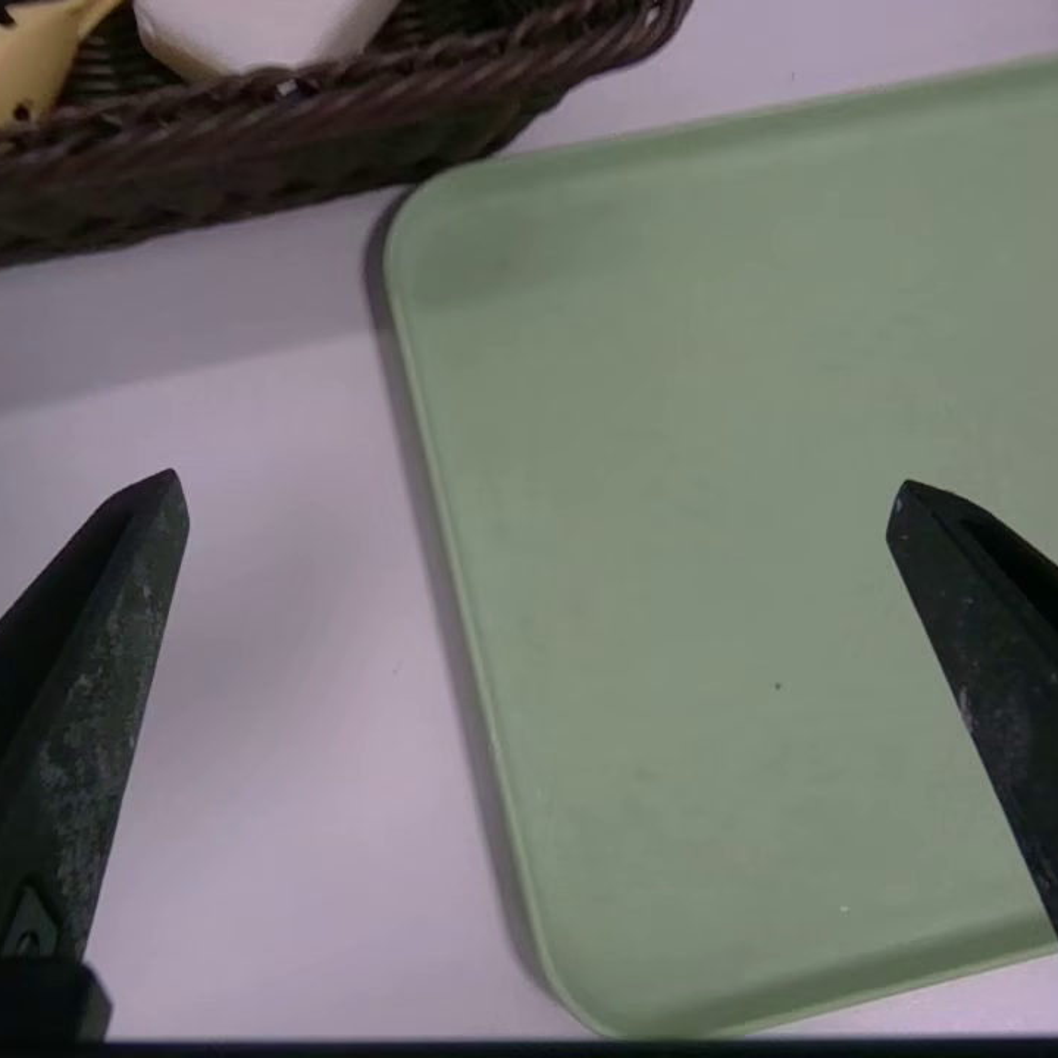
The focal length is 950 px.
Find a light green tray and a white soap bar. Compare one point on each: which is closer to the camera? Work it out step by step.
Light green tray: at (1021, 284), depth ≈ 31.0 cm
White soap bar: at (257, 41), depth ≈ 27.4 cm
Comparison: 27.4 < 31.0
Closer to the camera: white soap bar
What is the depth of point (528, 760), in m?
0.277
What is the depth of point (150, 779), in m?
0.276
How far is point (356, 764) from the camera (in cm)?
27.8
